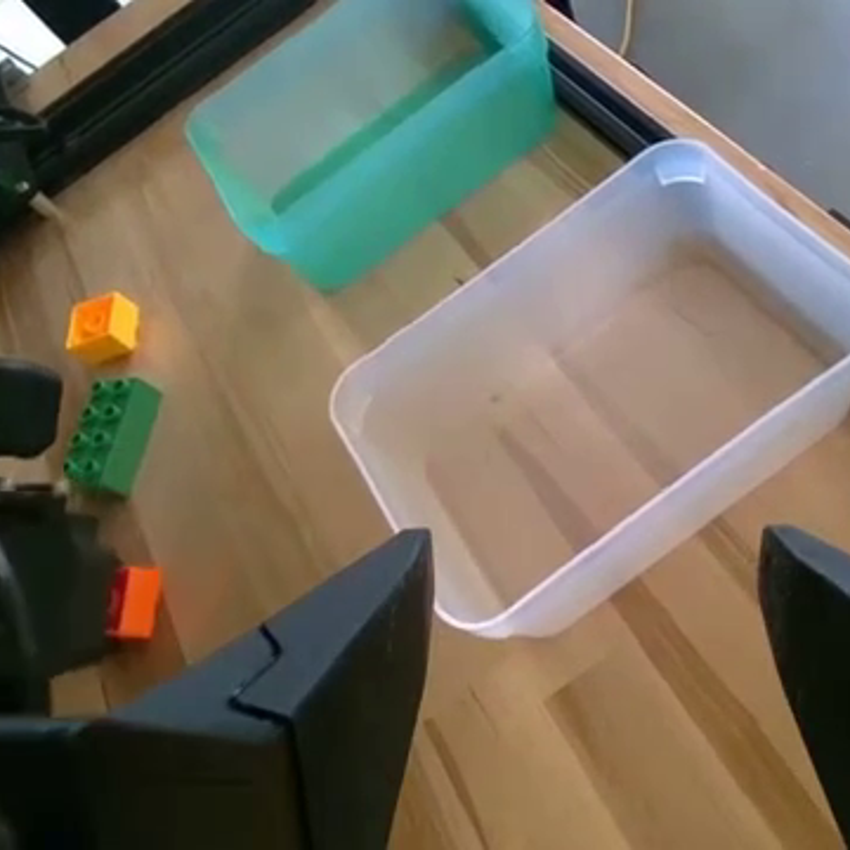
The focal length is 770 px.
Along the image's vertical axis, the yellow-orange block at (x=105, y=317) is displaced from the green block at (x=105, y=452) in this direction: up.
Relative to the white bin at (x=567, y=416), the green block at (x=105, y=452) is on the left in the image.
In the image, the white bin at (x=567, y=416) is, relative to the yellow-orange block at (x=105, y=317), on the right.
